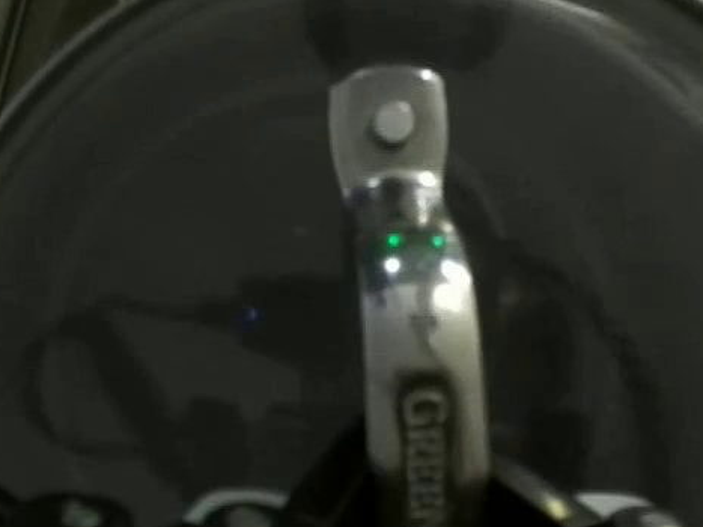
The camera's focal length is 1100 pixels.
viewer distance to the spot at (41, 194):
188 mm.
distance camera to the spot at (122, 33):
187 mm.
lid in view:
1.
